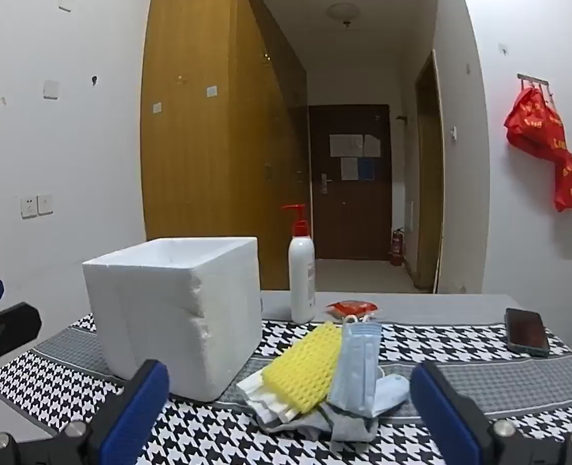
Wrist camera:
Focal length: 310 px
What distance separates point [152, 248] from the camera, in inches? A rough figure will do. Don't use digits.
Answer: eighteen inches
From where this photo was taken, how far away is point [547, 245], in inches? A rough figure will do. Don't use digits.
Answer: forty-five inches
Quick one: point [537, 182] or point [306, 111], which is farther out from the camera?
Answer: point [306, 111]
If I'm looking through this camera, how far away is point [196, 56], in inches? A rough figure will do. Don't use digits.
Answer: sixty inches
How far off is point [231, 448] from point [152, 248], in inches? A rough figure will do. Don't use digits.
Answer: thirteen inches
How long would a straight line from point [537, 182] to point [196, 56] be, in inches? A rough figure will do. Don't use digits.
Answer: seventy-five inches
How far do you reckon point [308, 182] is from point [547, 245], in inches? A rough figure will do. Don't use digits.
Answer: one hundred nineteen inches
